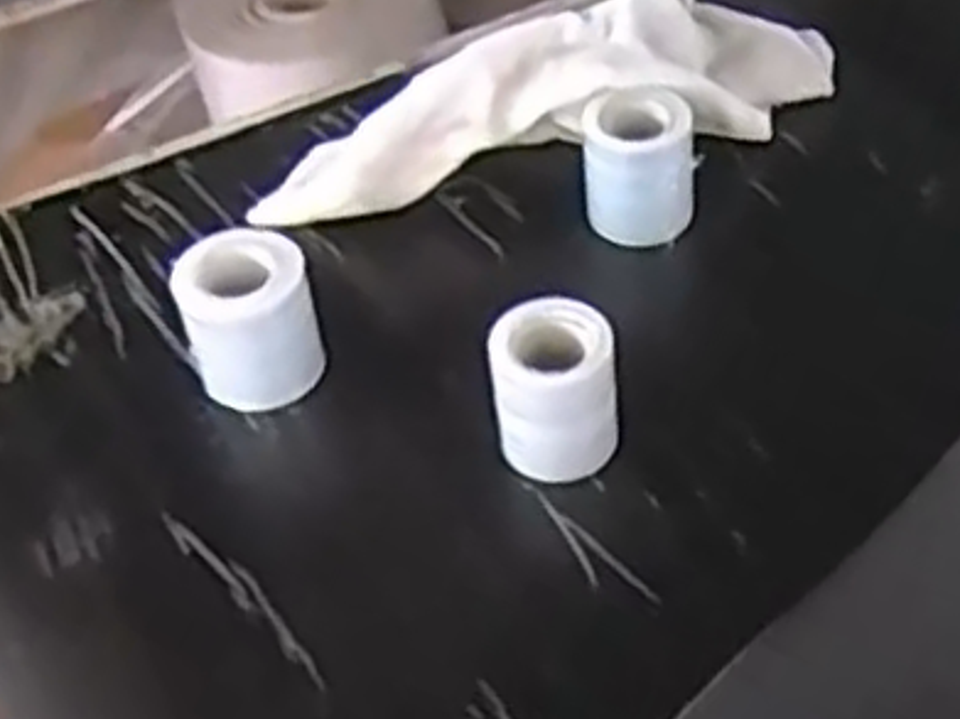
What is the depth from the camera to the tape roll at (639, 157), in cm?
77.6
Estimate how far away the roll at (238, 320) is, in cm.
70.0
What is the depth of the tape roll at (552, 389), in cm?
66.5
